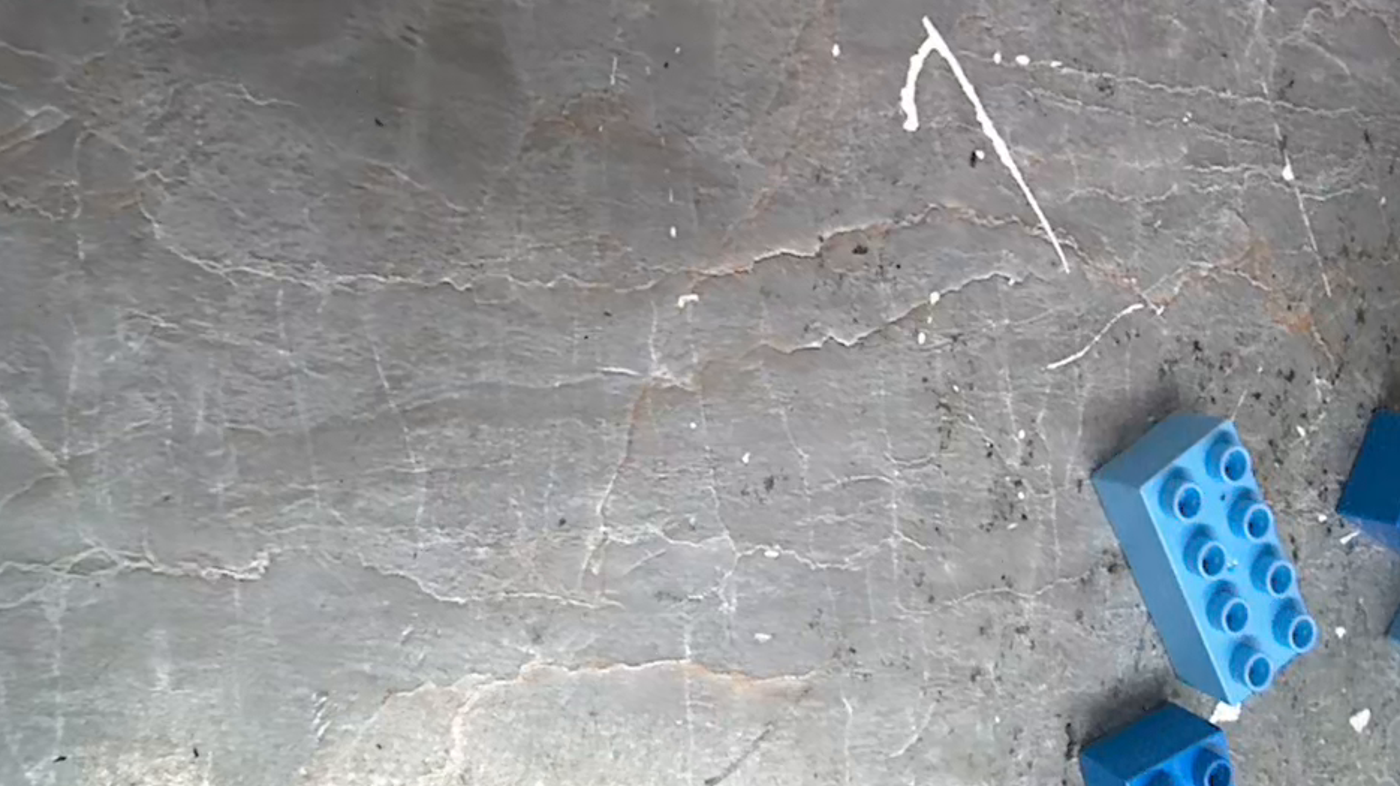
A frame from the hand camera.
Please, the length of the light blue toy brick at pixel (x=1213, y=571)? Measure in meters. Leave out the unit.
0.068
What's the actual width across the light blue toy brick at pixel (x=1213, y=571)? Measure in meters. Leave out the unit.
0.035
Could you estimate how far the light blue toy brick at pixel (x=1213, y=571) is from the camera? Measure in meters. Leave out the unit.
0.249
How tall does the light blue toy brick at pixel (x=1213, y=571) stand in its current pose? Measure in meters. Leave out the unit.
0.025
